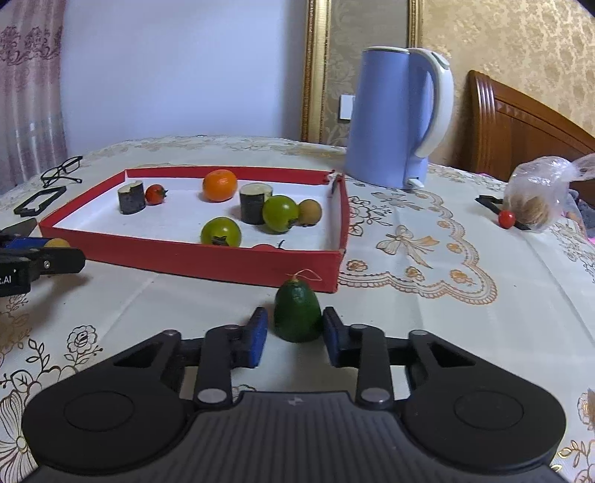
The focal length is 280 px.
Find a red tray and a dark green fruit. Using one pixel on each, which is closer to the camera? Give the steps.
Red tray: pixel (186, 256), depth ≈ 19.1 cm
Dark green fruit: pixel (298, 315), depth ≈ 13.6 cm
Depths: 13.6 < 19.1
Answer: dark green fruit
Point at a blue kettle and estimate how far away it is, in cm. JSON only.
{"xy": [394, 118], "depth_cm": 37.0}
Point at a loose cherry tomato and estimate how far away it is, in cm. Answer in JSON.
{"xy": [507, 219], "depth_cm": 31.4}
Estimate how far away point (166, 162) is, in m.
0.512
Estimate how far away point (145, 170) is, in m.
0.359
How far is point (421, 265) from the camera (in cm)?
23.6
